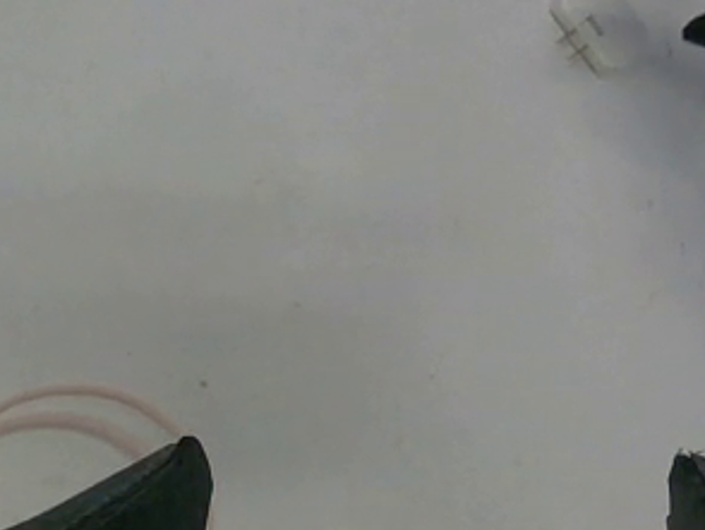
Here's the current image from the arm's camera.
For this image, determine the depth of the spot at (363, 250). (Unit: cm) 50.5cm
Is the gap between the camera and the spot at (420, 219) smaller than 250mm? No
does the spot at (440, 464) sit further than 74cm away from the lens No
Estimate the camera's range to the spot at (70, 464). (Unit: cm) 40.8cm
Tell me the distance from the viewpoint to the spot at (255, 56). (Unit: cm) 51.4cm
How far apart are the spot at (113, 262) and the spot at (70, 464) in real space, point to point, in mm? 93mm
